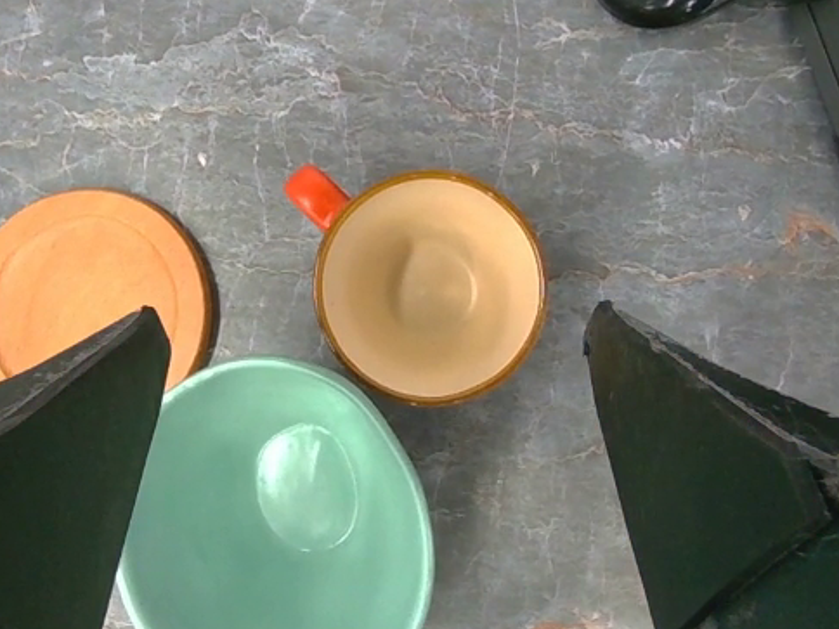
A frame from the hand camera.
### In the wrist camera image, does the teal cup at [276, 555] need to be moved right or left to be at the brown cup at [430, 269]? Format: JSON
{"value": "right"}

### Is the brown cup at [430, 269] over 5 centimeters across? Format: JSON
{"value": true}

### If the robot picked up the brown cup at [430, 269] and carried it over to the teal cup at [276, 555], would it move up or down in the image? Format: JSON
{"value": "down"}

